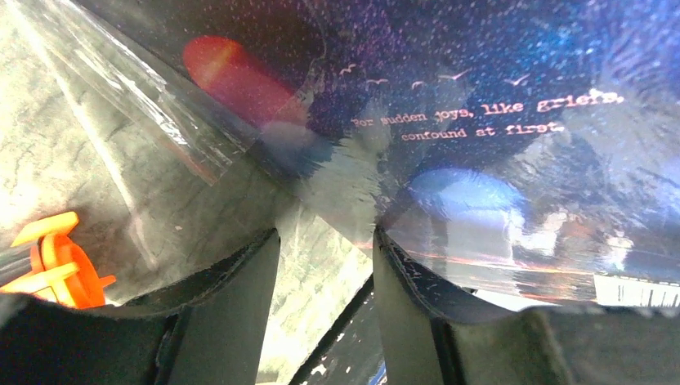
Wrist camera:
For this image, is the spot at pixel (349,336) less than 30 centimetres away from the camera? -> Yes.
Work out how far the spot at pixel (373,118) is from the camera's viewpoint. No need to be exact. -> 8 centimetres.
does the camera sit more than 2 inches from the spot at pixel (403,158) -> Yes.
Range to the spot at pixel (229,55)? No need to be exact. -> 8 centimetres.
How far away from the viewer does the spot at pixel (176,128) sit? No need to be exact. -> 11 centimetres.
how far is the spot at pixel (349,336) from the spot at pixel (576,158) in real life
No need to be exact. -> 17 centimetres.
